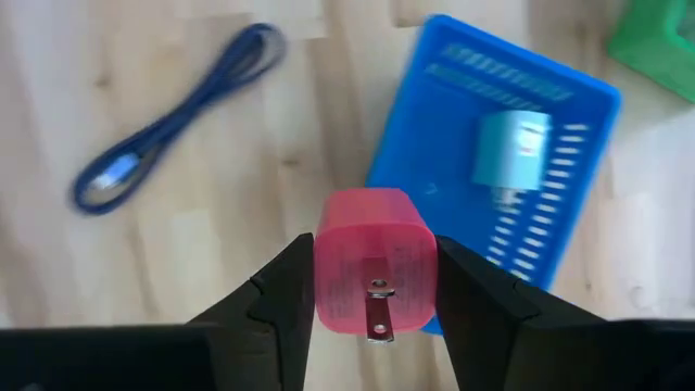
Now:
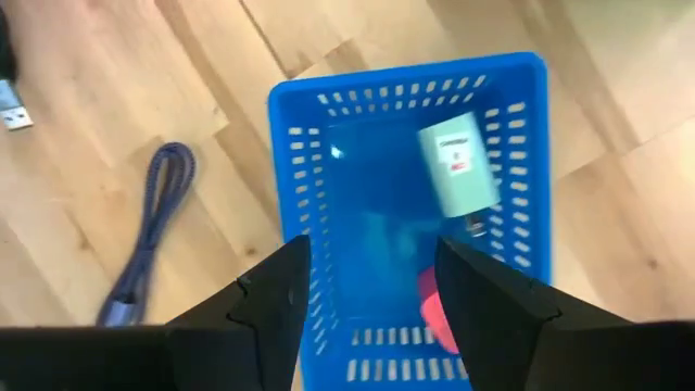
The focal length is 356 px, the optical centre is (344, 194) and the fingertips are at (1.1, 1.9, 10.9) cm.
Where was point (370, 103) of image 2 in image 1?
[472, 73]
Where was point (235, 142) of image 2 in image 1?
[326, 54]
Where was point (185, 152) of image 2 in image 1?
[273, 41]
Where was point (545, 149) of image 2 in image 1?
[594, 163]
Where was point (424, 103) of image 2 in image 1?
[501, 96]
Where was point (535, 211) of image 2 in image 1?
[567, 209]
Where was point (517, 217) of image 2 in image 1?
[540, 208]
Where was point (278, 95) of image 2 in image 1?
[440, 22]
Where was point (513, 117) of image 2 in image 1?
[568, 133]
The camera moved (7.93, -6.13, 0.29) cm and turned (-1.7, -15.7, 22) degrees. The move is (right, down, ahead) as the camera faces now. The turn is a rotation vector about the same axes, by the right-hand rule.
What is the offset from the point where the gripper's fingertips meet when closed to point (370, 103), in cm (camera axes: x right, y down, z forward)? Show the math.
Match in image 1: (472, 73)
Lens distortion: small
Corrected for the turn = (472, 73) rotated by (1.7, 15.7, -22) degrees = (528, -21)
Disparity in x = 528 - 370 = 158 px
Pixels from centre = 528 - 344 = 184 px
Depth = (focal length * move right - pixels from centre * move ahead) / disparity = (356 * 7.93 - 184 * 0.29) / 158 = (2823.08 - 53.36) / 158 = 2769.72 / 158 = 17.5 cm
Right of the camera = (x - centre x) * depth / focal length = (370 - 344) * 17.5 / 356 = 1.3 cm
Down from the camera = (y - centre y) * depth / focal length = (103 - 194) * 17.5 / 356 = -4.5 cm
Offset = (right, down, depth) - fingertips = (1.3, -4.5, 17.5) - (1.1, 1.9, 10.9) = (0.2, -6.4, 6.6) cm
Between the fingers? no
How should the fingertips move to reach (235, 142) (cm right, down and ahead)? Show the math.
Match in image 1: (326, 54)
Lens distortion: small
Corrected for the turn = (326, 54) rotated by (1.7, 15.7, -22) degrees = (368, 40)
Disparity in x = 368 - 235 = 133 px
Pixels from centre = 368 - 344 = 24 px
Depth = (focal length * move right - pixels from centre * move ahead) / disparity = (356 * 7.93 - 24 * 0.29) / 133 = (2823.08 - 6.96) / 133 = 2816.12 / 133 = 21.2 cm
Right of the camera = (x - centre x) * depth / focal length = (235 - 344) * 21.2 / 356 = -6.5 cm
Down from the camera = (y - centre y) * depth / focal length = (142 - 194) * 21.2 / 356 = -3.1 cm
Offset = (right, down, depth) - fingertips = (-6.5, -3.1, 21.2) - (1.1, 1.9, 10.9) = (-7.6, -5.0, 10.3) cm
Between the fingers? no
